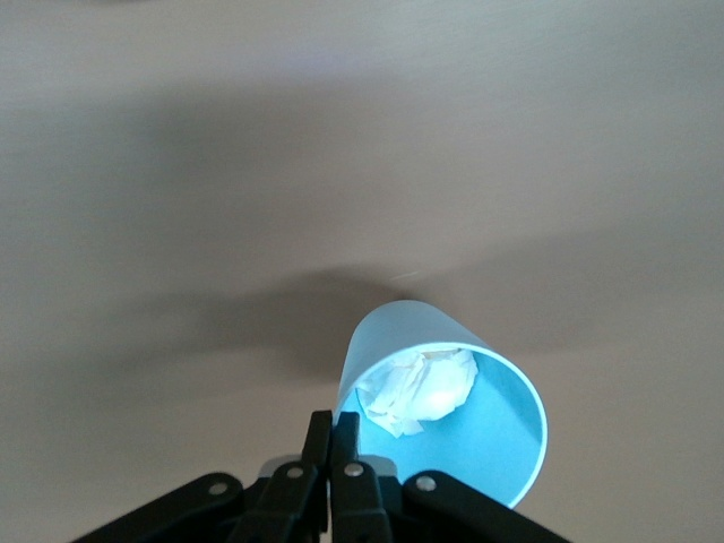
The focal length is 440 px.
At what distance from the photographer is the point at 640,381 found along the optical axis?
0.274 meters

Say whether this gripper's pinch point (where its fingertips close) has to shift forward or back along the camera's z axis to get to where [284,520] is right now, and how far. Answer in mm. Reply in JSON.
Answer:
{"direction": "back", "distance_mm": 74}

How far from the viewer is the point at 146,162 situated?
0.685 ft

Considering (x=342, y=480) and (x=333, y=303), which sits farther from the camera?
(x=333, y=303)

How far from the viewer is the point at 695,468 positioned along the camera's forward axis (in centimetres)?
30.9

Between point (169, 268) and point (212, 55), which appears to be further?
point (169, 268)

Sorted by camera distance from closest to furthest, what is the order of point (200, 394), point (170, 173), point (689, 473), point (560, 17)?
1. point (560, 17)
2. point (170, 173)
3. point (200, 394)
4. point (689, 473)

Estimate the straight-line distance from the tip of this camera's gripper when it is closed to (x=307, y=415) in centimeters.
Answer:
12.2

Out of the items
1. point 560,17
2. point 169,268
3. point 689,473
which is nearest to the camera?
point 560,17

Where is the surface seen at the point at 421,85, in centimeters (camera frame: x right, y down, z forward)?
(2.6, -8.5, 19.7)

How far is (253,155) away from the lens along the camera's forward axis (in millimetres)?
209

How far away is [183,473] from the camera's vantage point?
298 millimetres

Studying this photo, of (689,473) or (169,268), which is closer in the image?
(169,268)

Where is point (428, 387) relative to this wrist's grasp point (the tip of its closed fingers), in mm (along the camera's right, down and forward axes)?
(40, -7, 40)

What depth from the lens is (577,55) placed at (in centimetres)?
19.3

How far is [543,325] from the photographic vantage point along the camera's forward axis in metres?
0.254

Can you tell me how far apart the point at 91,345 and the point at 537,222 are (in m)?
0.259

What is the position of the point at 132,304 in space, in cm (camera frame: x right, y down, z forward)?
(-12.9, 1.8, 24.2)

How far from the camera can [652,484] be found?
315 millimetres

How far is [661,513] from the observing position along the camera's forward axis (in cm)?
32.9

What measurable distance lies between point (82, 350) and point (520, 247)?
0.256 m

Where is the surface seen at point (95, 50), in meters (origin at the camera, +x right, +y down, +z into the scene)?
(-0.117, -0.097, 0.188)

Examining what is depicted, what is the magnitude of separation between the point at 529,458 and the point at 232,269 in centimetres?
16.6

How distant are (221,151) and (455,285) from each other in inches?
5.47

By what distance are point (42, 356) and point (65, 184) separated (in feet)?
0.361

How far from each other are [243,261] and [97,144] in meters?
0.087

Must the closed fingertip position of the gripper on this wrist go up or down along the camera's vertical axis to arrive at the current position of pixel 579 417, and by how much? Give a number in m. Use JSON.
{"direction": "down", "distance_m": 0.035}
